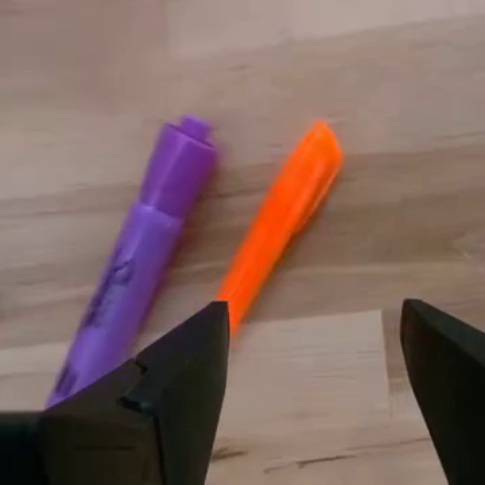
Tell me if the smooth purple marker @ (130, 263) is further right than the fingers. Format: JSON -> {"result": false}
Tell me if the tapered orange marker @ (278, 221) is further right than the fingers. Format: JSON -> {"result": false}
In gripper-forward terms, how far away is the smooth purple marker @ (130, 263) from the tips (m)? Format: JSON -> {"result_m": 0.034}
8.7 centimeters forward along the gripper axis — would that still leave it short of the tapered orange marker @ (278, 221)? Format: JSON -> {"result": false}
